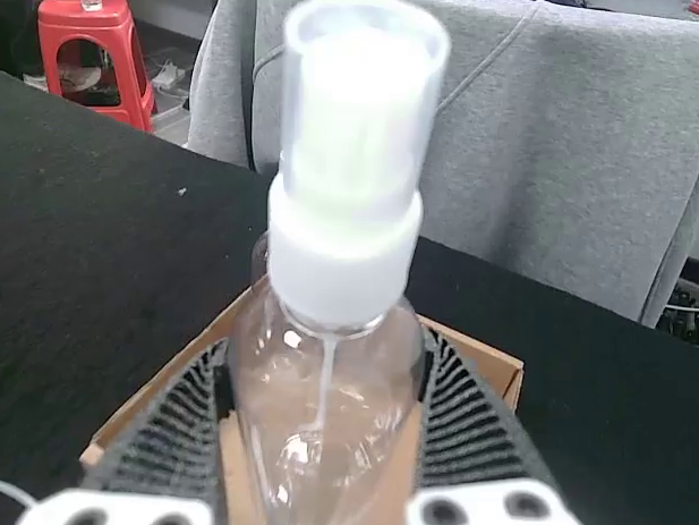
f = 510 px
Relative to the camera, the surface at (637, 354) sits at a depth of 34.7 cm.
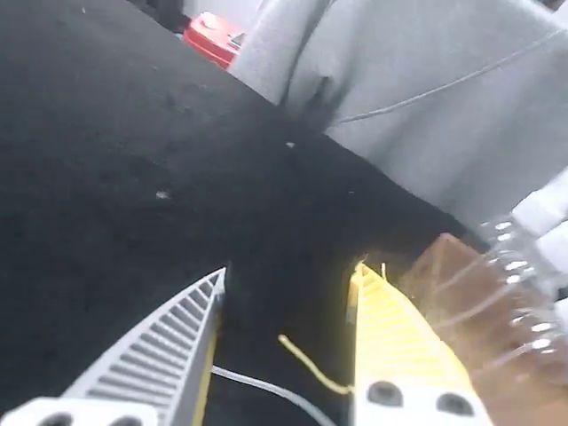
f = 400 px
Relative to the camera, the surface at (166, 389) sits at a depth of 8.1 cm.
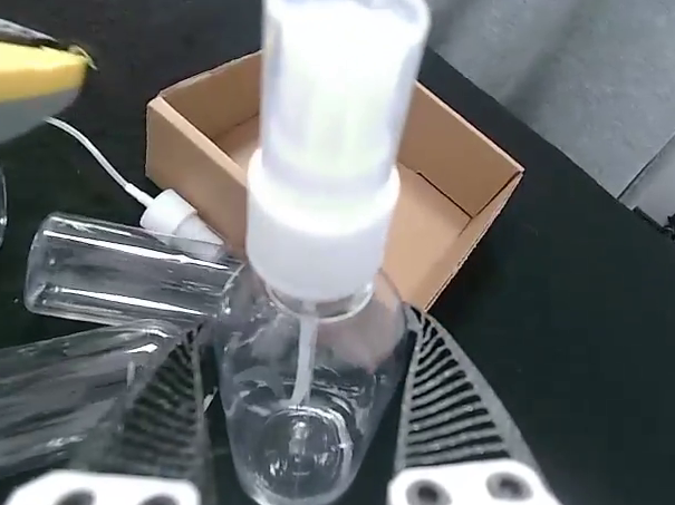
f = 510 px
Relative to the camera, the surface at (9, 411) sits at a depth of 17.5 cm.
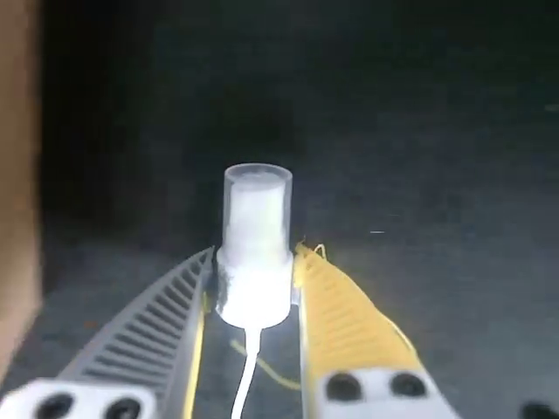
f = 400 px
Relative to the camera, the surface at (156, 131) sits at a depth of 13.1 cm.
